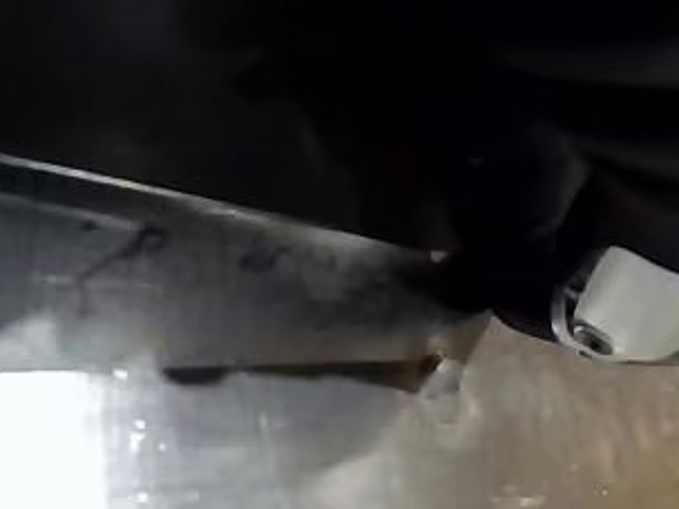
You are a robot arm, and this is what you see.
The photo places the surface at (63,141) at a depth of 9.1 cm.
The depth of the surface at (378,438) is 10.2 cm.
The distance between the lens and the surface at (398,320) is 11.3 cm.
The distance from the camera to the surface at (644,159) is 8.3 cm.
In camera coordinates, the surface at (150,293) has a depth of 9.3 cm.
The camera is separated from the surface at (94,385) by 8.4 cm.
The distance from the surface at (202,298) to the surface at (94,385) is 2.0 cm.
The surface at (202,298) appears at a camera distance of 9.7 cm.
